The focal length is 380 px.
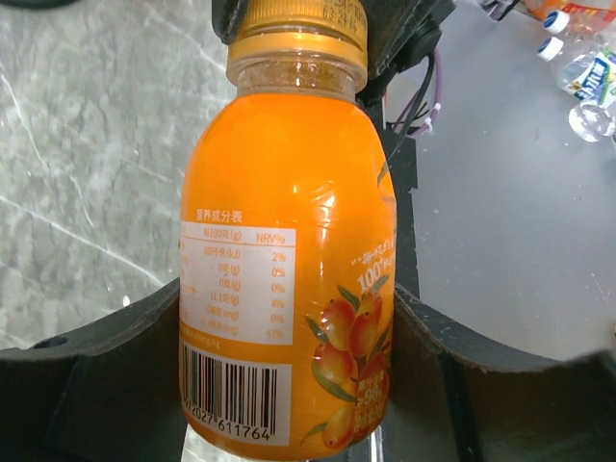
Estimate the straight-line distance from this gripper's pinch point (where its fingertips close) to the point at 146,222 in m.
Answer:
0.195

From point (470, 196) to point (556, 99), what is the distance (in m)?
0.294

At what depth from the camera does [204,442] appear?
0.260 m

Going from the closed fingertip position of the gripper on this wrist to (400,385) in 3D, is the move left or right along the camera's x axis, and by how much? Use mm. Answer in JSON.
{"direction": "right", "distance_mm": 31}

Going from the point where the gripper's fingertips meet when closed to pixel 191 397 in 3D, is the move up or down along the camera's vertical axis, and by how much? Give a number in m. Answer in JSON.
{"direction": "down", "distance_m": 0.023}

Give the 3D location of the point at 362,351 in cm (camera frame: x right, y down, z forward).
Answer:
(1.3, 2.8, 9.0)

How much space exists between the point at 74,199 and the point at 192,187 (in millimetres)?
247

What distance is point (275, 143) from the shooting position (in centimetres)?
8.5

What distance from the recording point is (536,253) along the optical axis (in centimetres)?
43.5

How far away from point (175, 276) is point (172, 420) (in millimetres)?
198

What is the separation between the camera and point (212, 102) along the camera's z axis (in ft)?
1.186

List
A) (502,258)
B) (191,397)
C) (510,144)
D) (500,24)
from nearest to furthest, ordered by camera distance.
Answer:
(191,397) → (502,258) → (510,144) → (500,24)

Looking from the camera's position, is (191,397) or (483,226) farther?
(483,226)

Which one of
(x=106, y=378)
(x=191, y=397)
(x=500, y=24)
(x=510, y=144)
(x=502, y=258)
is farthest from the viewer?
(x=500, y=24)

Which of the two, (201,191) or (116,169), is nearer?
(201,191)

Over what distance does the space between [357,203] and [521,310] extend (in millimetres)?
387

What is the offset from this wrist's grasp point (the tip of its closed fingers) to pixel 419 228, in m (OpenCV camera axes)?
(0.121, -0.023, 0.237)

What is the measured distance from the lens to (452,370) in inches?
2.60

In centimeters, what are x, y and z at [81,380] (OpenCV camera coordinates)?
(-3.9, 2.5, 6.4)

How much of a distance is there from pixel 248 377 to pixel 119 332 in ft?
0.101

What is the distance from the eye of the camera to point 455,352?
0.071m

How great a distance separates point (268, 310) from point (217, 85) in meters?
0.341

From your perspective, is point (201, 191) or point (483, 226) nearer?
point (201, 191)

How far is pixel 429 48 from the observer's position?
13.09 inches

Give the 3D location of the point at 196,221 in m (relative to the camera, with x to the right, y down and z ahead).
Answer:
(-0.026, -0.003, 0.089)

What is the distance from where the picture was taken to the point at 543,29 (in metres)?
0.633

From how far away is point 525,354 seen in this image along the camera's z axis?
72 millimetres
